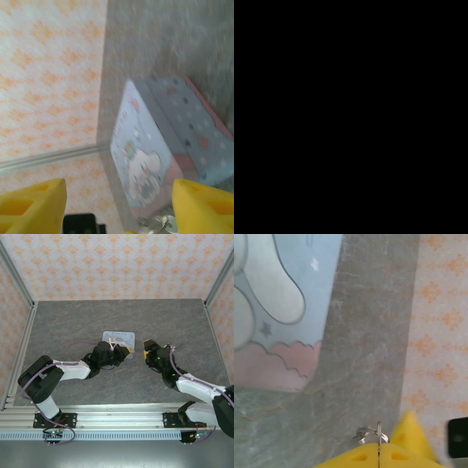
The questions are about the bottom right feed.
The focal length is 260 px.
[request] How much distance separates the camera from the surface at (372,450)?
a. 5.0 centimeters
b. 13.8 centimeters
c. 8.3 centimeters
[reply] c.
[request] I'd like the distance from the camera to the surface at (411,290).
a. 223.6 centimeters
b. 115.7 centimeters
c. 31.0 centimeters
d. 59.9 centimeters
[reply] d.
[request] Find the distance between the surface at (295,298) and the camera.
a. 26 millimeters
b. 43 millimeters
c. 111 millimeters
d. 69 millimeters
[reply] c.
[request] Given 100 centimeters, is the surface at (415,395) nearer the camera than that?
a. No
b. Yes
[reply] b.
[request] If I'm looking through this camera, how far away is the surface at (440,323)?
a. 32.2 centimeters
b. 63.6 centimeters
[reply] b.
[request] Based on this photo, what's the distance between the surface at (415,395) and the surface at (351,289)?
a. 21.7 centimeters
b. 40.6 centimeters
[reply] b.
